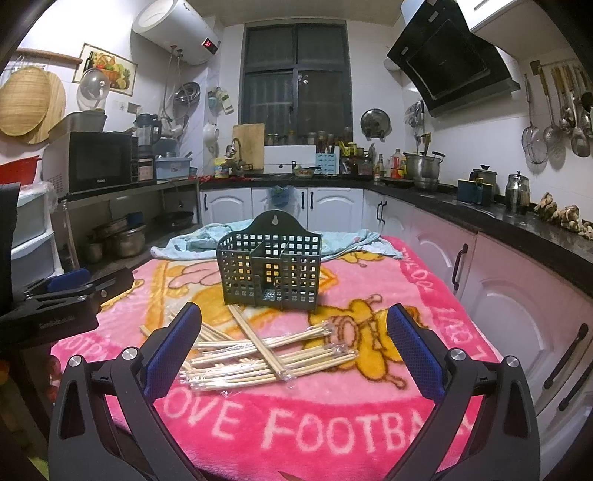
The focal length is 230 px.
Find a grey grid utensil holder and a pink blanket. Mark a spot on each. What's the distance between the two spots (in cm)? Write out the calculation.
Grey grid utensil holder: at (270, 261), depth ≈ 36.1 cm
Pink blanket: at (348, 421), depth ≈ 17.6 cm
Difference in the image plane ≈ 18.2 cm
Depth difference = 36.1 − 17.6 = 18.5 cm
Straight-line distance = √(difference in the image plane² + depth difference²) = √(18.2² + 18.5²) = 26.0 cm
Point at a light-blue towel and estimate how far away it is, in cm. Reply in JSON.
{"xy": [194, 246], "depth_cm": 65.8}
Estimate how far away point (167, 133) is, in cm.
136.4
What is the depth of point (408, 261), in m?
0.581
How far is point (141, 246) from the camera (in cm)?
102.0
